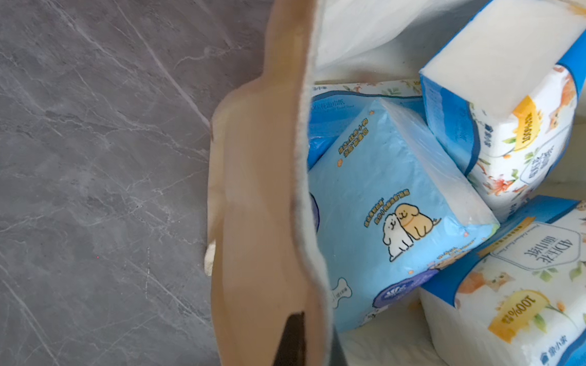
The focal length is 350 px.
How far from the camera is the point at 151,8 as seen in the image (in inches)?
14.01

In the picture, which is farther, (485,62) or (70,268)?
(70,268)

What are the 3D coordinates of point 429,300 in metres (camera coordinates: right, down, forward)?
(0.081, 0.064, 0.209)

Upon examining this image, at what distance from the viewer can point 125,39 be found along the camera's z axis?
0.349m

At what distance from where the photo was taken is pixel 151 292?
33.4cm

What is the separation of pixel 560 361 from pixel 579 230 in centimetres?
6.8

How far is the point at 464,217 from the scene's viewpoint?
169 mm

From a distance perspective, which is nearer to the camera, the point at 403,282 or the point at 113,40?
the point at 403,282

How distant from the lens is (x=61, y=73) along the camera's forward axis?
0.339 metres

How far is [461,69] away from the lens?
159 mm

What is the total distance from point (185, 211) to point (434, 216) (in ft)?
0.806

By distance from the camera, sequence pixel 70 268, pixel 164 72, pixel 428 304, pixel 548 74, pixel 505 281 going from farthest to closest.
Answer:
pixel 164 72 > pixel 70 268 > pixel 428 304 > pixel 505 281 > pixel 548 74

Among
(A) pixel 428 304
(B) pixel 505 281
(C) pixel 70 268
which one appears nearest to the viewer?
(B) pixel 505 281

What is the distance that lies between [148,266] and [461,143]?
0.933 ft

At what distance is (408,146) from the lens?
17.9 centimetres

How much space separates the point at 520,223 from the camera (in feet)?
0.681

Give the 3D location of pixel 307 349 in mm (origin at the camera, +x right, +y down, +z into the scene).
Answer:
(3, 33, 80)

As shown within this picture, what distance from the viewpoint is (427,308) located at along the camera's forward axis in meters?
0.214

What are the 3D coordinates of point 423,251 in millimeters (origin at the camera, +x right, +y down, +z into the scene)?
(65, 31, 173)

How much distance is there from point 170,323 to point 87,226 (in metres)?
0.110

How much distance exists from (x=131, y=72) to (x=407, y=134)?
288mm

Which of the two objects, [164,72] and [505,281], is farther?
[164,72]

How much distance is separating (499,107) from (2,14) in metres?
0.436
